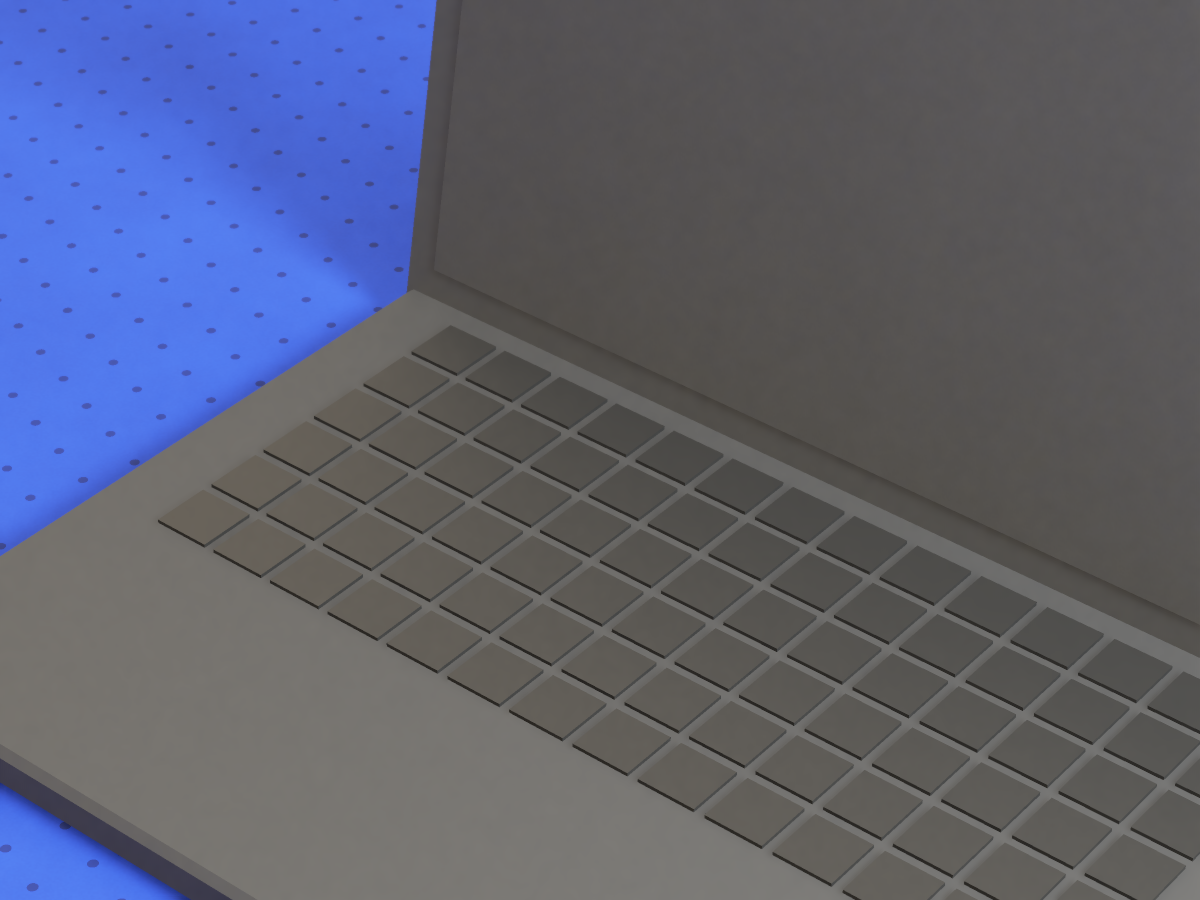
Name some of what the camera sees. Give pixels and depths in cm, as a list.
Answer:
- laptop (688, 491): 86.8 cm

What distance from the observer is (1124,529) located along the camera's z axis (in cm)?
81.8

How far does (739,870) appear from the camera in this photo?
757 millimetres

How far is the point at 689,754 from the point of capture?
0.786 m

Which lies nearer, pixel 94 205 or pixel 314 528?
pixel 314 528

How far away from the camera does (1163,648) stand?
0.820m

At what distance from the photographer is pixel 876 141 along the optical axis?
828mm

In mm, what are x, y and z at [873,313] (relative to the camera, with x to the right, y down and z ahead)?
(67, -33, 845)

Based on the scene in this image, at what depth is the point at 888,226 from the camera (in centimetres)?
83.4

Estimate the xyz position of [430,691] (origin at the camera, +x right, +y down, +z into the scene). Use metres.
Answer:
(-0.040, 0.056, 0.805)

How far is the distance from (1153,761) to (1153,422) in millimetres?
80

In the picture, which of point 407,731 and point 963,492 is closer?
point 407,731

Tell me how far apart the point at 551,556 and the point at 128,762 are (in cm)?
12.2

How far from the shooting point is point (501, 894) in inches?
29.55

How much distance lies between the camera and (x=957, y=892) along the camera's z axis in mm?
750

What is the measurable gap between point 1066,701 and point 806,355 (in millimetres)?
117

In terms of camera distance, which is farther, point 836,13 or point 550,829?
point 836,13

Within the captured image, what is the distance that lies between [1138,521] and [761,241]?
0.120m
